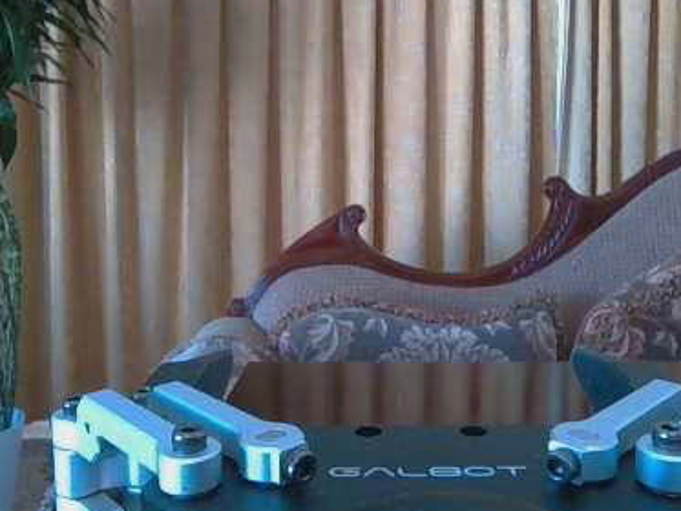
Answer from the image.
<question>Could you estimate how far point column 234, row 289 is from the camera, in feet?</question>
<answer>8.4 feet</answer>
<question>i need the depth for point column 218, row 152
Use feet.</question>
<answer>8.2 feet</answer>
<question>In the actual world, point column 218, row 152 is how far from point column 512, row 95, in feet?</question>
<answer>3.4 feet</answer>
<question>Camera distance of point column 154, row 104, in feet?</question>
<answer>8.1 feet</answer>
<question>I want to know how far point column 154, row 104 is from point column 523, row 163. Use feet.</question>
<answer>4.2 feet</answer>
